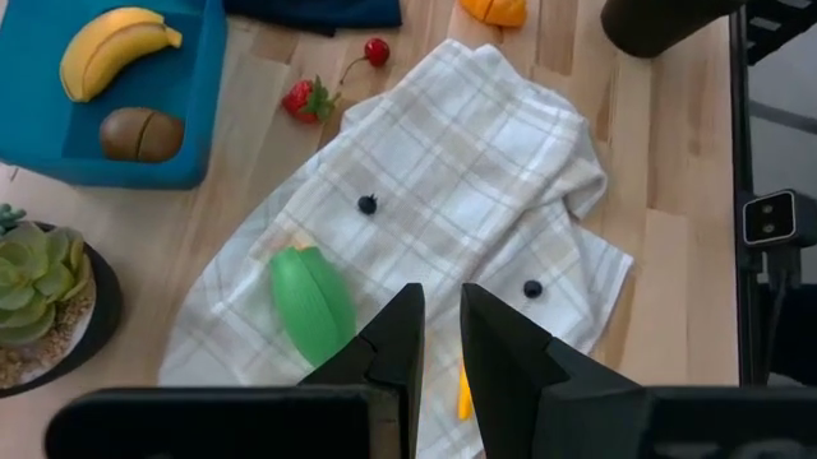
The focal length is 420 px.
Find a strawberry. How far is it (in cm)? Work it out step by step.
Location: (308, 103)
Edge pixels: (294, 87), (328, 116)
Span in the image = sqrt((328 - 294)^2 + (116 - 87)^2) = 45 px
True span: about 3.5 cm
Distance from the camera = focal length * true span / span in the image = 420 * 3.5 / 45 = 32.7 cm
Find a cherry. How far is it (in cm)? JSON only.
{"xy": [375, 50], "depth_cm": 37.1}
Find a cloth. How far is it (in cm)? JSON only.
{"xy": [466, 145], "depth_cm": 35.6}
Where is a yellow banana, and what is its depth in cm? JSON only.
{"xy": [125, 33], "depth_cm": 31.5}
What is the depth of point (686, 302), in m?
0.371
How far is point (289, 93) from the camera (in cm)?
34.2
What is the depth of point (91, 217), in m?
0.308
